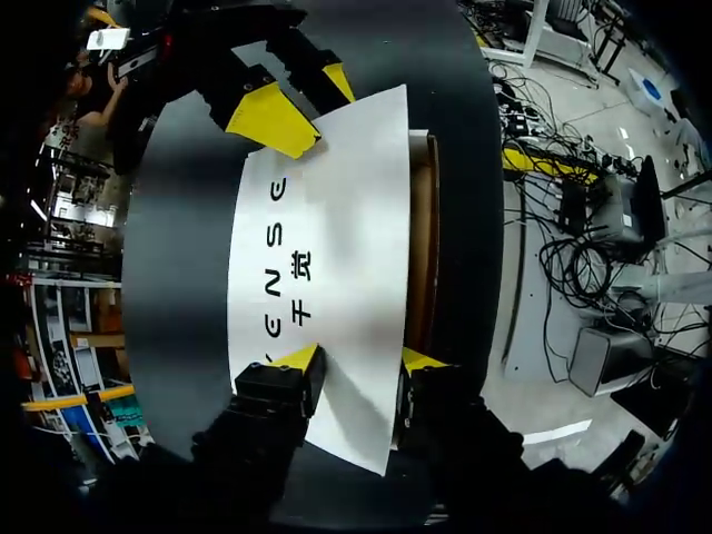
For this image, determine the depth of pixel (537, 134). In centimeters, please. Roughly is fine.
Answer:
72 centimeters
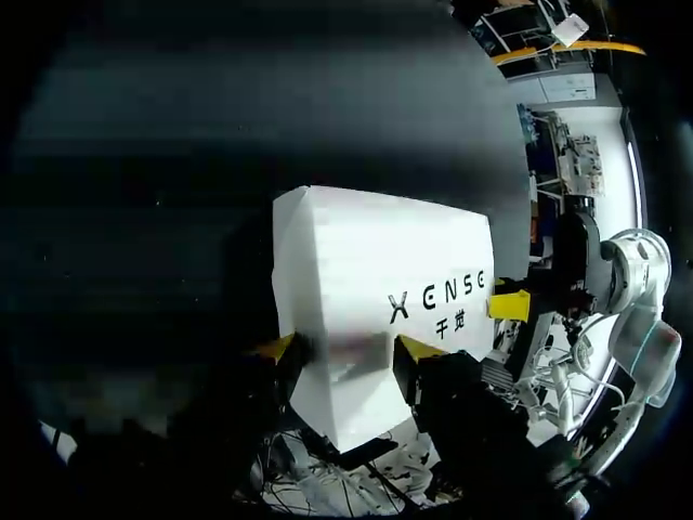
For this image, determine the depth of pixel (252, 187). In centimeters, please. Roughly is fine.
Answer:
12 centimeters
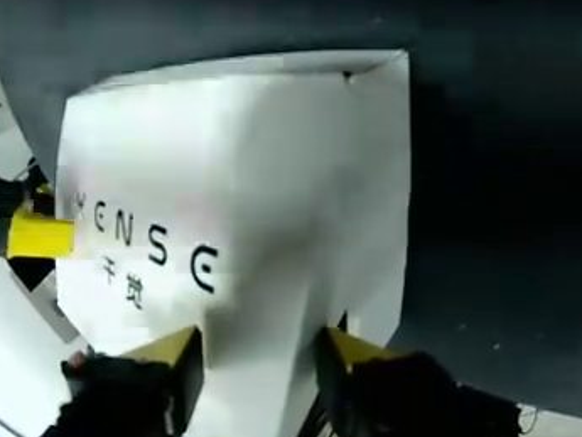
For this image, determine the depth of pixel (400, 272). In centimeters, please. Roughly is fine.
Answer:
15 centimeters
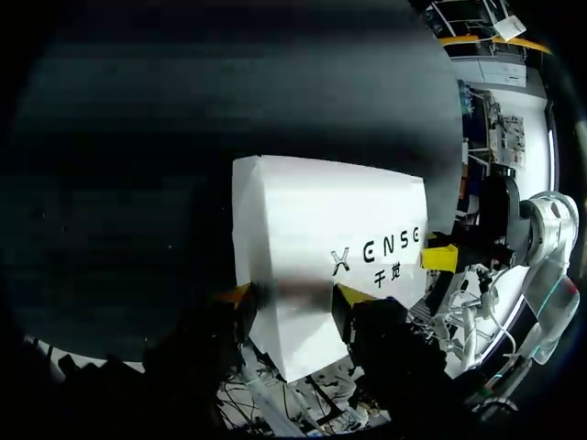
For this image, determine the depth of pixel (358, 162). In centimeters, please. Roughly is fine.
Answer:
18 centimeters
